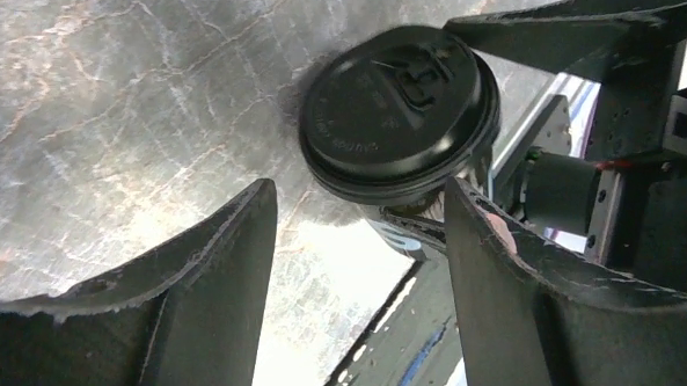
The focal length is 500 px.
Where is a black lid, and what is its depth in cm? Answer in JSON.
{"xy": [399, 119], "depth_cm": 20.2}
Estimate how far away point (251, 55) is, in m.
0.214
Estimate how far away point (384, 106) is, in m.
0.209
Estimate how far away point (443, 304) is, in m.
0.364
